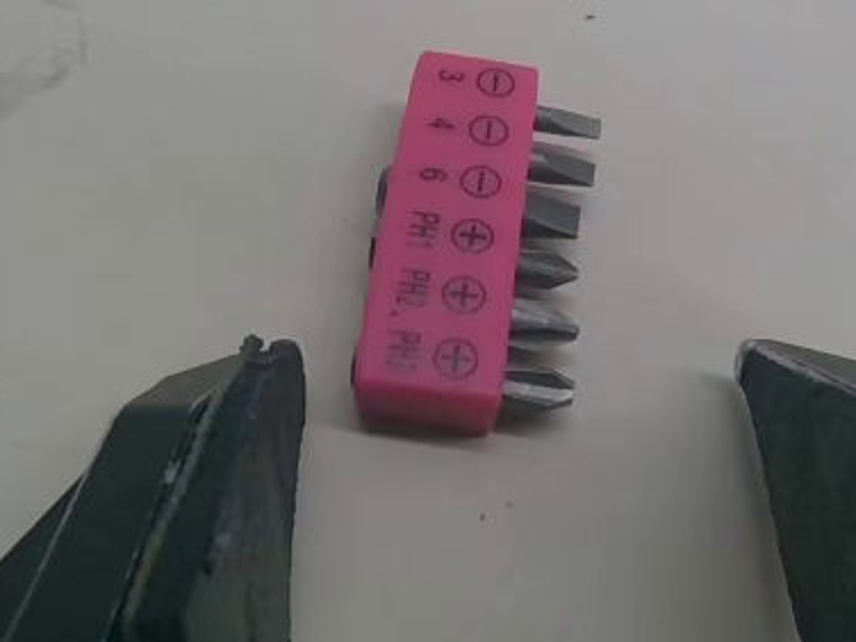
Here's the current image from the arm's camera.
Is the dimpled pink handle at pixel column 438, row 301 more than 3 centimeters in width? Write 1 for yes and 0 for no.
0

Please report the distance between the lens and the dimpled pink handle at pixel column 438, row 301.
9.5 centimeters

